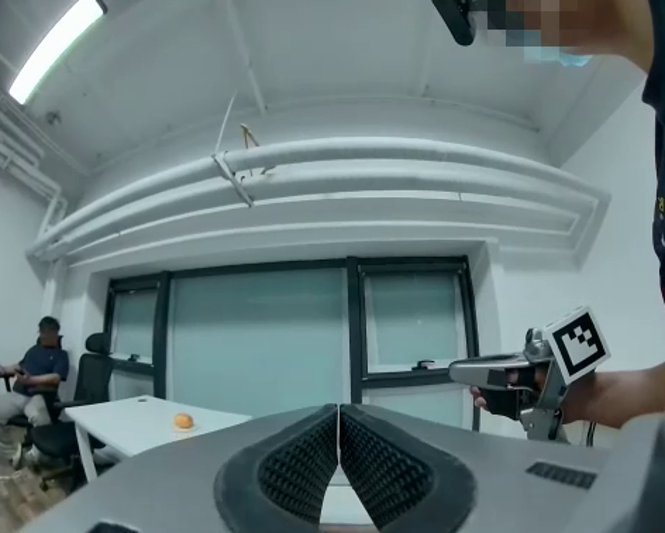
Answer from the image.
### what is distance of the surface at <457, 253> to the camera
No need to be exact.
5 feet

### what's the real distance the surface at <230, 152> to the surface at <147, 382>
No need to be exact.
7 feet

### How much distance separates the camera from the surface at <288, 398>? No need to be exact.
4 feet

